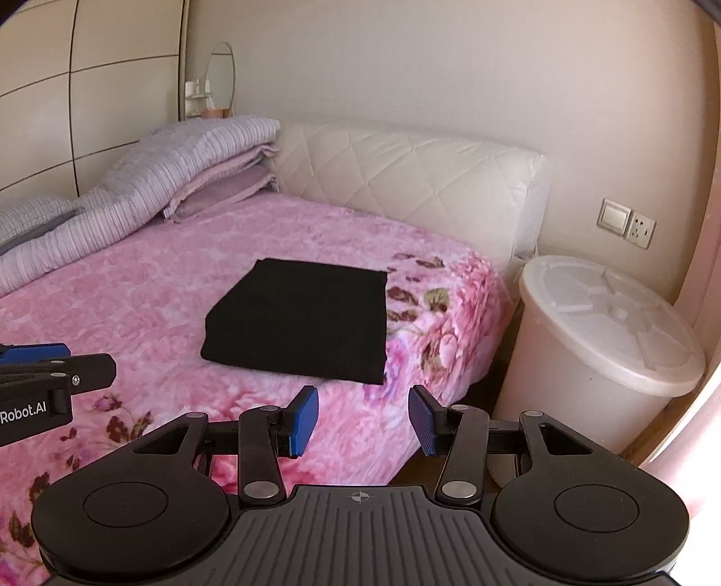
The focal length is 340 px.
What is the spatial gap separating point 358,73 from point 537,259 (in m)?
0.845

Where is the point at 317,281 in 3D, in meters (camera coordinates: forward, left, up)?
(0.501, 0.065, 0.049)

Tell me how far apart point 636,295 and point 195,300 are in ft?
3.130

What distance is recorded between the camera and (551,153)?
68.9 cm

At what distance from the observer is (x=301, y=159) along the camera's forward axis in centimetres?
101.3

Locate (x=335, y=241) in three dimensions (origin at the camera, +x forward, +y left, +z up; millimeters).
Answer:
(761, 59, 165)

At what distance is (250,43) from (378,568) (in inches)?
72.40

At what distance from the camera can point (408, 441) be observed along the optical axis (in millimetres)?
572

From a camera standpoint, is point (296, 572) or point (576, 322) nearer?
point (296, 572)

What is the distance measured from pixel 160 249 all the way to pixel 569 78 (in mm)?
1135

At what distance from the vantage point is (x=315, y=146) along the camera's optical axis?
3.206 ft

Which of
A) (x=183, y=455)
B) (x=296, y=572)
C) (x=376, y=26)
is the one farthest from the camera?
(x=376, y=26)

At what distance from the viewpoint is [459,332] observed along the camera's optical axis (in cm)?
61.1

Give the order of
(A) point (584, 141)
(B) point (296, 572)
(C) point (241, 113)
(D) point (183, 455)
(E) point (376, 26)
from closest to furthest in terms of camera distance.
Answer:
(B) point (296, 572)
(D) point (183, 455)
(A) point (584, 141)
(E) point (376, 26)
(C) point (241, 113)

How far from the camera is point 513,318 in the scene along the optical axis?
2.866ft

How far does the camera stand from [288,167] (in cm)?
105.2

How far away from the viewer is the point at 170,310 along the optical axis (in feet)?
1.745

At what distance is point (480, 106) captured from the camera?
75.5cm

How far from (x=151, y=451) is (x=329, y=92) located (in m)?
1.289

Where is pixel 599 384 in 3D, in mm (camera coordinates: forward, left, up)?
(431, -380, -113)

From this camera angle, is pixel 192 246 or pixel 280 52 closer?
pixel 192 246

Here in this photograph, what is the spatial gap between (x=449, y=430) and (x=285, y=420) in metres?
0.050

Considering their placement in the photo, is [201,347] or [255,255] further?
[255,255]
